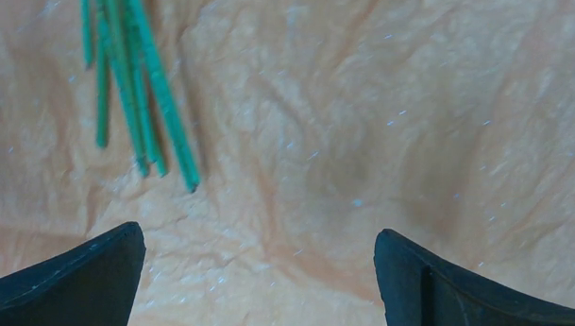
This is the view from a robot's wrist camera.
<question>Depth of the point at (x=124, y=160) from the viewer? Give it in millimeters. Leave out the unit.</question>
<answer>245</answer>
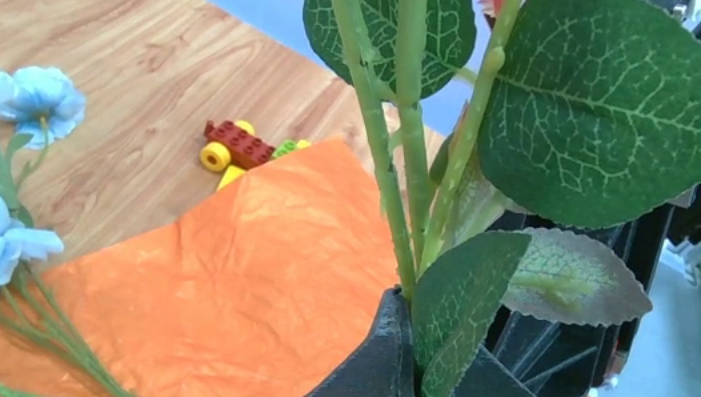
<question>Depth of the point at (x=643, y=207) from the viewer? Give it in millimeters. Leave out the unit.</question>
<answer>84</answer>
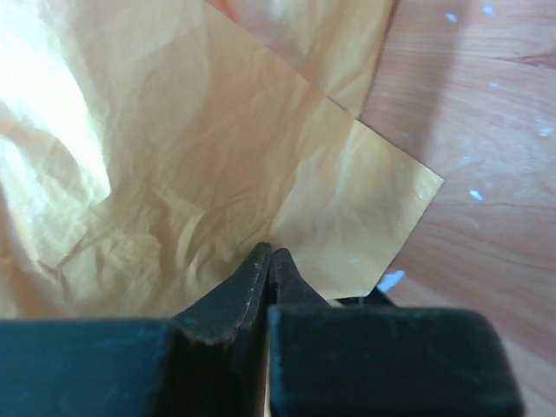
<question>Depth of the point at (x=496, y=135) from the viewer? Give it in millimeters. Leave out the unit.</question>
<answer>106</answer>
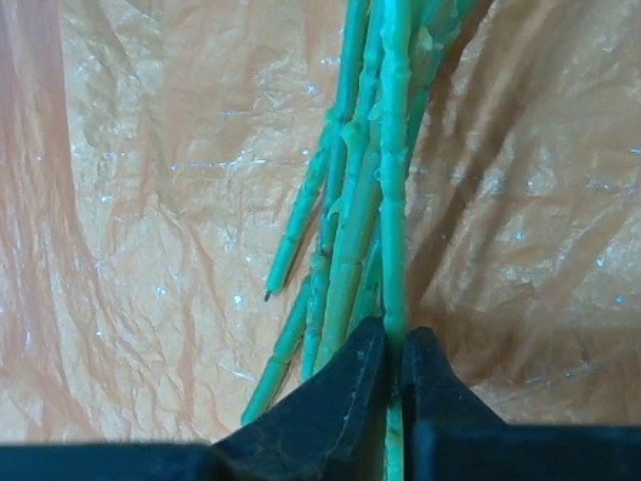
<question>Depth of the point at (x=502, y=29) from the viewer? Give it in millimeters. Leave out the unit.</question>
<answer>130</answer>
